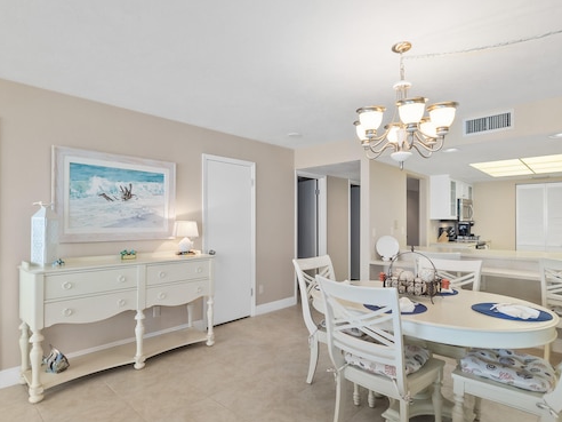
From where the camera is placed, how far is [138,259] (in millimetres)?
3092

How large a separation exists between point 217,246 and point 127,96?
1847 mm

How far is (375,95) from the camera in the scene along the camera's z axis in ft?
9.00

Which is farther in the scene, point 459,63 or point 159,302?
point 159,302

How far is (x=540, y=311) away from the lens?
1.77m

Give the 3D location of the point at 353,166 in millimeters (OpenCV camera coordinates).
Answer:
(1044, -632, 4598)

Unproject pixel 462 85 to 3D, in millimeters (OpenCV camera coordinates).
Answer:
(1420, -980, 2516)

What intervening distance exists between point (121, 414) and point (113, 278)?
101 centimetres

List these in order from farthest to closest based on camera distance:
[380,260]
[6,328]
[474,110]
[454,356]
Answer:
1. [380,260]
2. [474,110]
3. [6,328]
4. [454,356]

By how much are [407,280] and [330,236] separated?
3.22 metres

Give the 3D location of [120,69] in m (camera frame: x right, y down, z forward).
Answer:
(-1.16, -1.02, 2.39)

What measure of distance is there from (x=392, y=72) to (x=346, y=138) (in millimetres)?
1813

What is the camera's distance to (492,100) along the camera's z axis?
2.80m

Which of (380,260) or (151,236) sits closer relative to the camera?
(151,236)

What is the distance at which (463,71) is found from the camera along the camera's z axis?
230 cm

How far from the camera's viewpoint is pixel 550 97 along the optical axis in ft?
8.98

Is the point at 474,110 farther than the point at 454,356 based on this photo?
Yes

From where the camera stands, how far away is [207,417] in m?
2.04

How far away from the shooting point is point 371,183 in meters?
4.05

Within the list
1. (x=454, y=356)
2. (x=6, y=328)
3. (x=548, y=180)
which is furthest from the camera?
(x=548, y=180)

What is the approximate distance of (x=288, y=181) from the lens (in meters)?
4.75

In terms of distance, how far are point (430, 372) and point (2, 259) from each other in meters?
3.10

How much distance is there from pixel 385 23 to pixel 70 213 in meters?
2.82
